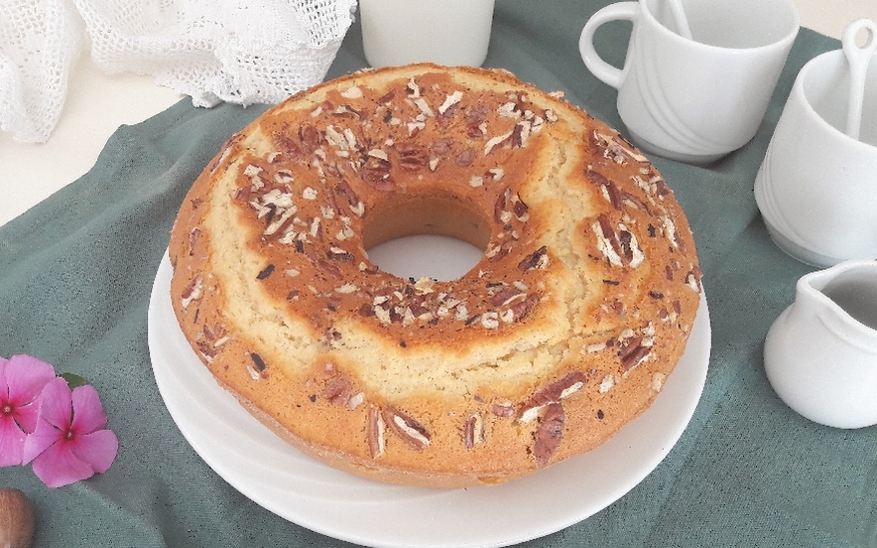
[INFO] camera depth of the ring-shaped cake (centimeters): 48
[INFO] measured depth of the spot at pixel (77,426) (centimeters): 53
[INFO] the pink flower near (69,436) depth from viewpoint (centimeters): 53
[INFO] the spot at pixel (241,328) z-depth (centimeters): 49
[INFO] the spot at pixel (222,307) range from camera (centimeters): 49
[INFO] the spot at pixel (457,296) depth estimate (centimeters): 50
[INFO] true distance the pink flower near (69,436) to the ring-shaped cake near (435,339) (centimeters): 18
